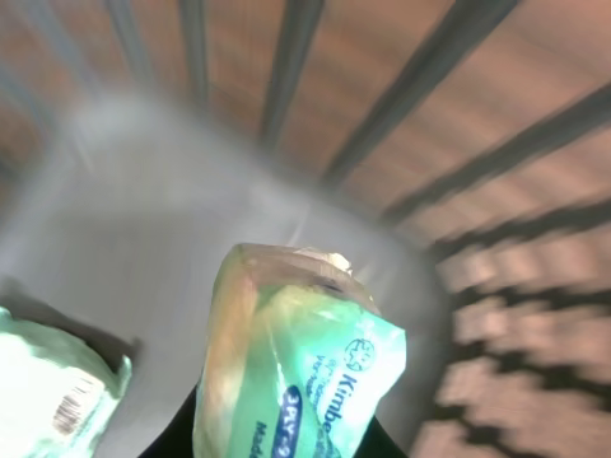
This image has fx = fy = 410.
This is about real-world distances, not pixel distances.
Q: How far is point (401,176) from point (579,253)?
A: ~6.4 cm
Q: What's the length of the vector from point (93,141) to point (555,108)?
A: ~19.2 cm
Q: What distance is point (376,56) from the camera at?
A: ~11.3 cm
